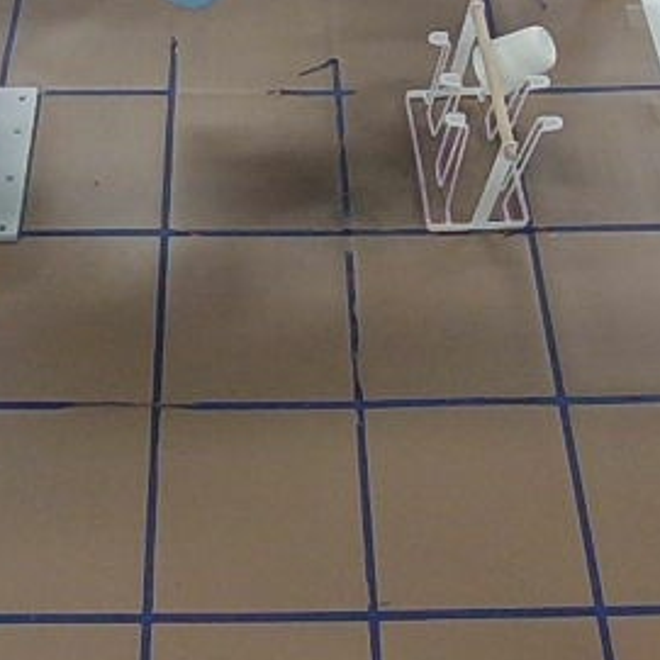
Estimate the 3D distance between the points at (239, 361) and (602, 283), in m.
0.47
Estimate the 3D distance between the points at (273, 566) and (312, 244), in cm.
41.0
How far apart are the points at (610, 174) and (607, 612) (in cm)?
57.5
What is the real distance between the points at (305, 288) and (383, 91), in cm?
34.7
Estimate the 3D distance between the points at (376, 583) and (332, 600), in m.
0.05
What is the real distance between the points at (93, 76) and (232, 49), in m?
0.21
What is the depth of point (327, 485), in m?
1.01
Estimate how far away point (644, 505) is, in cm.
99.8
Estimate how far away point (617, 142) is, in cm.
124.2
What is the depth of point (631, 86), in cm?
129.7
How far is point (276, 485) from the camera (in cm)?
101.4
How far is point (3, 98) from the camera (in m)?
1.28
